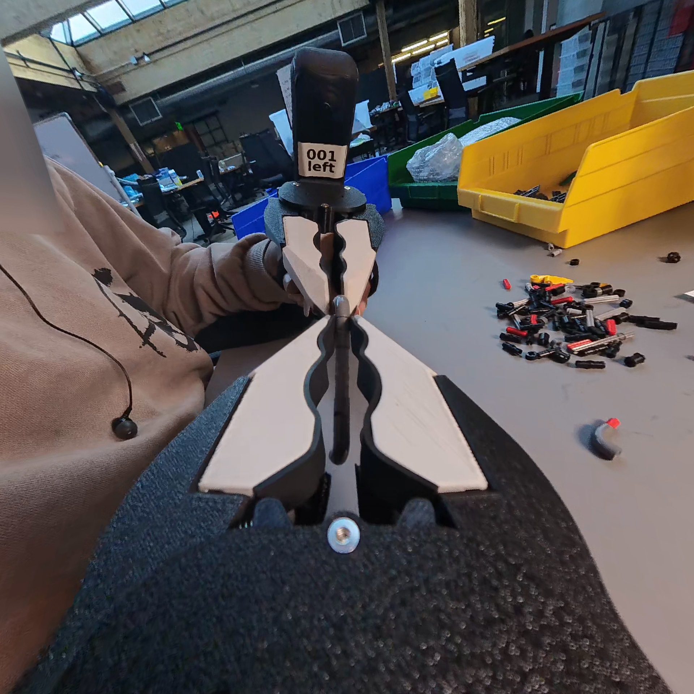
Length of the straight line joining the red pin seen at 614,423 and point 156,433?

approx 11.8 inches

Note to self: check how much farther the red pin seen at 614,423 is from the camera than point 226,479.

It's 3.9 inches farther away.

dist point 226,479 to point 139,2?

That's roughly 328.8 inches.

